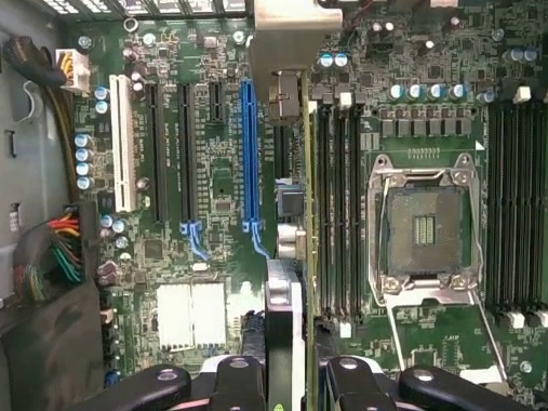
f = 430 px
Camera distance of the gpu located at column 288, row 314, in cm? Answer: 13.4 cm
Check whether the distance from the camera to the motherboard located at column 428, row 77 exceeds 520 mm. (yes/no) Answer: no
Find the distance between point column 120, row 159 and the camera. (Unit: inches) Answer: 10.5 in
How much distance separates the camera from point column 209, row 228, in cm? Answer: 28.5 cm
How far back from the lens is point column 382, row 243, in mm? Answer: 288 mm
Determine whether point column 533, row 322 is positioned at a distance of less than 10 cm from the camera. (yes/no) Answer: no
